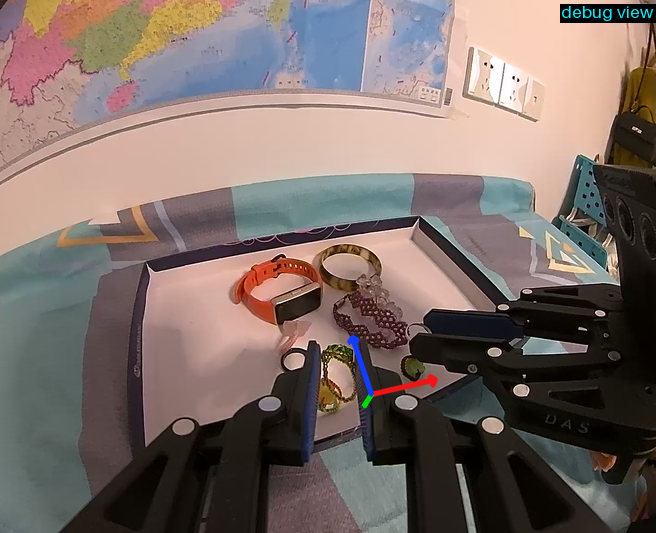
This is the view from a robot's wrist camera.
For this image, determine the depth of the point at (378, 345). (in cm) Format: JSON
{"result_cm": 20.7}
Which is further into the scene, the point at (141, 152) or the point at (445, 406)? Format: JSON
{"result": "point at (141, 152)"}
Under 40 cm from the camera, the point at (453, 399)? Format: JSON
{"result": true}
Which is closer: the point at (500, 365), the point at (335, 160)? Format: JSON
{"result": "point at (500, 365)"}
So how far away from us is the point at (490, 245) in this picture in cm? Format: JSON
{"result_cm": 34.1}
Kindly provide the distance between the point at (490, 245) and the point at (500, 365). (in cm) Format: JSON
{"result_cm": 28.9}
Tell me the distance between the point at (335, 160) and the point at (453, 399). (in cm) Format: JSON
{"result_cm": 30.2}
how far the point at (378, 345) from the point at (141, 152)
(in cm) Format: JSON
{"result_cm": 31.1}
